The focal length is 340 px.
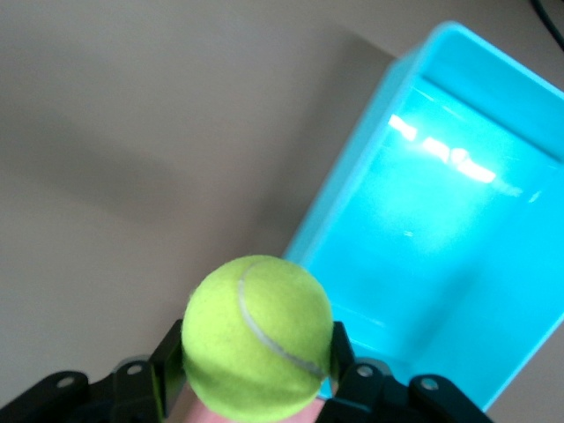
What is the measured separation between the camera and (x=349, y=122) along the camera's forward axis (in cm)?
32.6

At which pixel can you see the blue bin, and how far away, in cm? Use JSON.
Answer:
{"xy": [458, 292], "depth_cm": 37.6}

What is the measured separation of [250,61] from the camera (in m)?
0.307

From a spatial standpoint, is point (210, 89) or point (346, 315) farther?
point (346, 315)

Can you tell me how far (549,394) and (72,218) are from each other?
0.598 metres

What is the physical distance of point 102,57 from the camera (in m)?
0.300

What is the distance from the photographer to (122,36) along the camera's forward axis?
11.64 inches

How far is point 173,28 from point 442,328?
1.319 feet

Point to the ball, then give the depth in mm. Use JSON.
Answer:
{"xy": [256, 335], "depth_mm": 109}

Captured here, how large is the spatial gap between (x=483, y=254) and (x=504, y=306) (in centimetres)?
6.9

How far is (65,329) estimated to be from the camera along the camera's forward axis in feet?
1.217

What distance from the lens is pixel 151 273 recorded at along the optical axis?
1.178 ft

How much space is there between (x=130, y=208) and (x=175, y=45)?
160 millimetres

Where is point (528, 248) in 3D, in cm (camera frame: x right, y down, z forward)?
(23.4, 3.4, 32.4)

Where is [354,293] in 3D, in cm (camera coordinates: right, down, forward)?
(7.8, 9.0, 37.8)

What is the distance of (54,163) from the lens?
0.323 m

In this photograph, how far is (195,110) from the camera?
31.6 cm

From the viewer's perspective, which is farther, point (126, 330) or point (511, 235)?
point (126, 330)

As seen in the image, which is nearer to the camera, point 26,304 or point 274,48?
point 274,48
